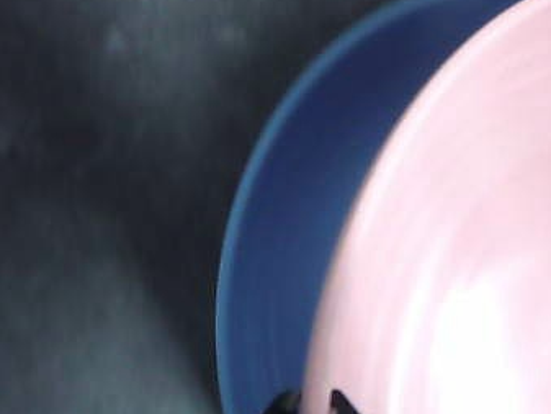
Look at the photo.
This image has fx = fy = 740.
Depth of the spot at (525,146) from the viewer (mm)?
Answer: Approximately 147mm.
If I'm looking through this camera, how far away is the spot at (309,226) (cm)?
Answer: I'd say 21.5cm.
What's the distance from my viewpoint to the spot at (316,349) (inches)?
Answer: Roughly 4.2in.
